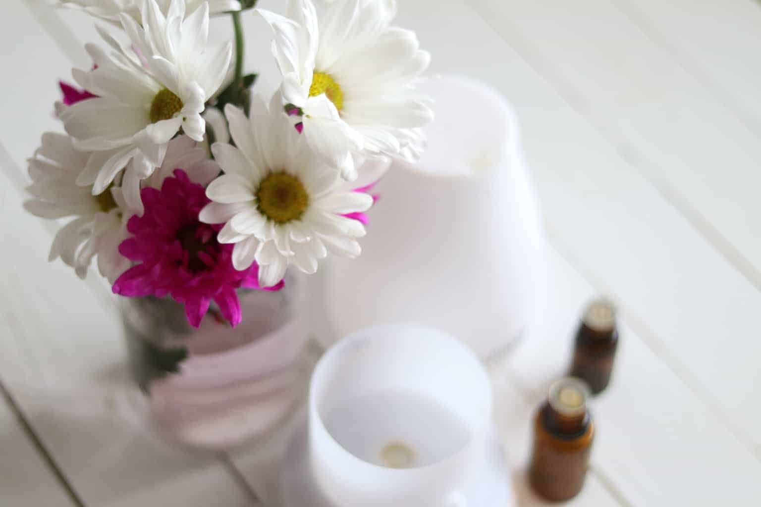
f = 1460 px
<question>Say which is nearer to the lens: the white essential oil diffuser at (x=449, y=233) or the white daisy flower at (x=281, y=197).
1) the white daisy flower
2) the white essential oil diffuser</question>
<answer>1)</answer>
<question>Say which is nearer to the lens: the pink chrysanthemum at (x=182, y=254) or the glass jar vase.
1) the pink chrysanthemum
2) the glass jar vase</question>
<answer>1)</answer>
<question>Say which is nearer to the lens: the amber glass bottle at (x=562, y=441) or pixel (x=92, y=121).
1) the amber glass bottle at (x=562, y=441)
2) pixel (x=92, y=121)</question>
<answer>2)</answer>
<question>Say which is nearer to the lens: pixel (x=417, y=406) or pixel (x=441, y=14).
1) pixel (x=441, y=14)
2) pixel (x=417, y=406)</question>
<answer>2)</answer>
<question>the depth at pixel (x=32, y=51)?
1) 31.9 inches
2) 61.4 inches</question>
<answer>1)</answer>
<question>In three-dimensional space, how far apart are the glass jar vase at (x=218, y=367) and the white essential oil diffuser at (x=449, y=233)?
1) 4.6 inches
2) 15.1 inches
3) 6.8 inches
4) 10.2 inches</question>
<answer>1)</answer>
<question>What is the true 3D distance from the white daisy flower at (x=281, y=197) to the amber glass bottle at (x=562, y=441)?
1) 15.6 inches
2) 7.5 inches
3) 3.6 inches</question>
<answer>2)</answer>
